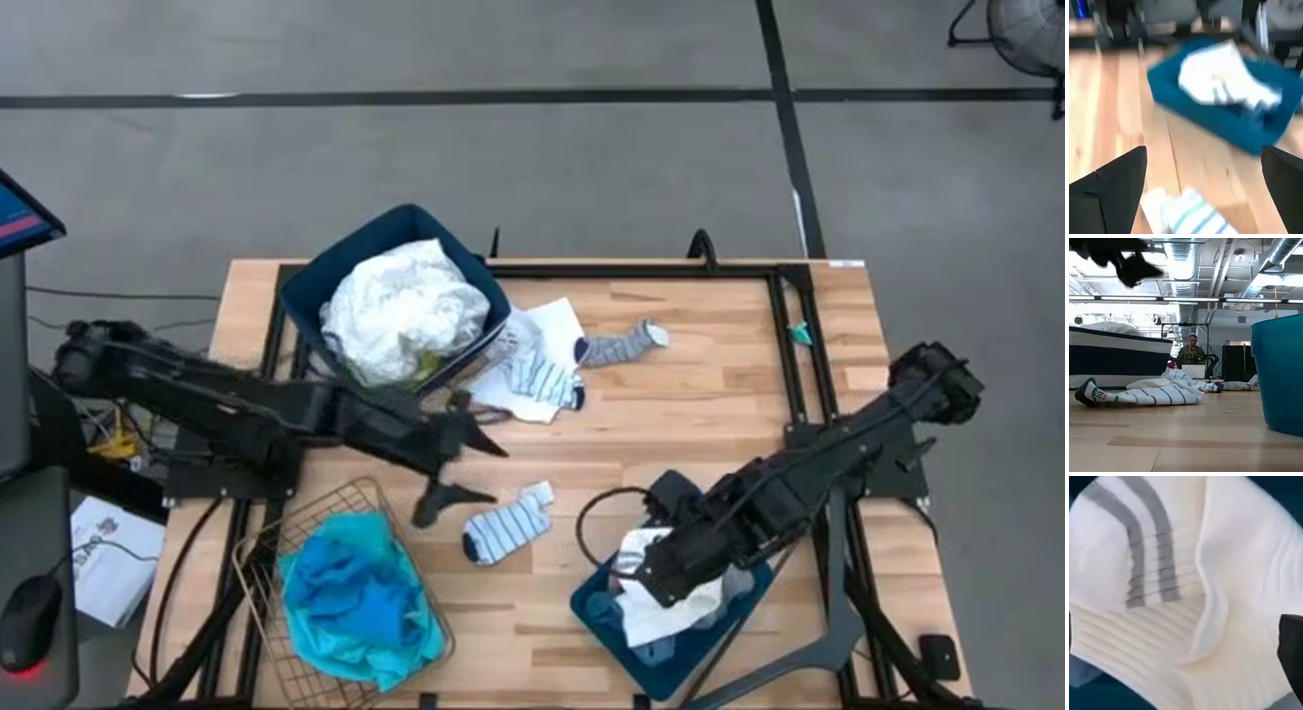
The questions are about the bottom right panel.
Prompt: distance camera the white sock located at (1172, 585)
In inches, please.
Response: Somewhere near 8 inches.

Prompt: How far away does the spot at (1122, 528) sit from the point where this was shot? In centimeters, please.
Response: Close to 20 centimeters.

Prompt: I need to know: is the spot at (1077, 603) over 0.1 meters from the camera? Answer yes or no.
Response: yes

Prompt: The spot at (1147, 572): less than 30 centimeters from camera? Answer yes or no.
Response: yes

